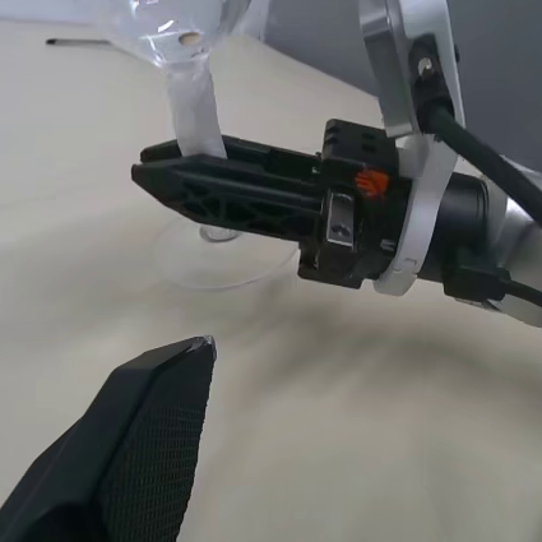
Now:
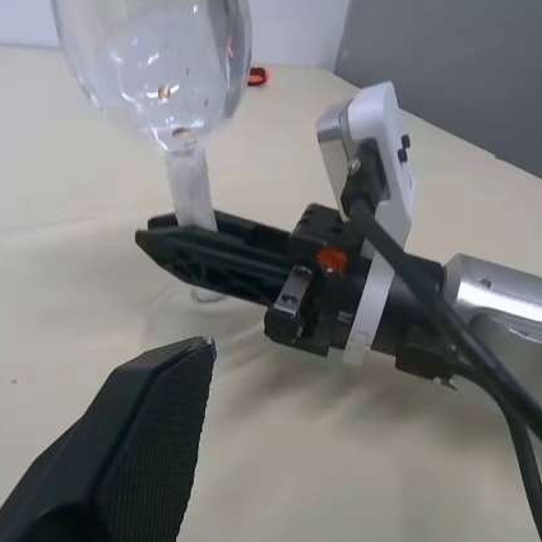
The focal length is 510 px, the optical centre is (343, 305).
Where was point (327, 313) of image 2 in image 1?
moved
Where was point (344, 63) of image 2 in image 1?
[274, 30]
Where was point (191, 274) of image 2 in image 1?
moved
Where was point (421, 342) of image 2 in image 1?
moved
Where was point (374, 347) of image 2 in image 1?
moved
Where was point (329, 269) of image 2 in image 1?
moved
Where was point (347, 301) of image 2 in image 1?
moved
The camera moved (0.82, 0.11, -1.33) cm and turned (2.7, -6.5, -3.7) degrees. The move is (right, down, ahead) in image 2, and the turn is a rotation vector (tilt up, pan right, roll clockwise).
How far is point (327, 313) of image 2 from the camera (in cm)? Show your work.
In image 1: it moved, so can't triangulate
Depth ≈ 21.3 cm
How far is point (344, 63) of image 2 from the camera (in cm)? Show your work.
In image 1: (274, 30)
Lens distortion: small
With the camera's turn undone = (274, 30) rotated by (-2.7, 6.5, 3.7) degrees = (350, 60)
Parallax in x = 350 − 344 = 6 px, too small to triangulate
Depth ≈ 95.4 cm
